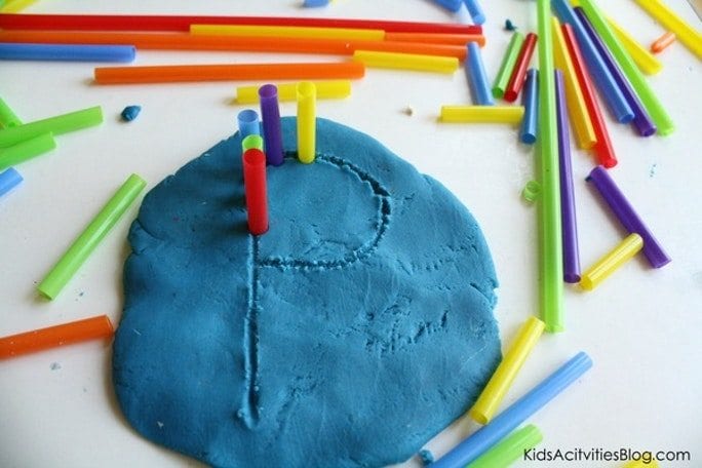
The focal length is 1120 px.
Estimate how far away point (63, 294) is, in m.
0.40
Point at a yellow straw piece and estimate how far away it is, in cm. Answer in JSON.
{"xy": [286, 31], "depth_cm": 47.4}
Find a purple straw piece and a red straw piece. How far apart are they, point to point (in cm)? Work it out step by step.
Purple straw piece: at (566, 189), depth ≈ 43.5 cm
Red straw piece: at (590, 102), depth ≈ 46.6 cm
Difference in the image plane ≈ 4.1 cm
Depth difference = 46.6 - 43.5 = 3.1 cm
Total distance = √(difference in the image plane² + depth difference²) = √(4.1² + 3.1²) = 5.1 cm
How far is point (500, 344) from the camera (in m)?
0.40
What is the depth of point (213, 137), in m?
0.44
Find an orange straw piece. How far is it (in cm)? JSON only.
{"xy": [230, 72], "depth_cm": 46.0}
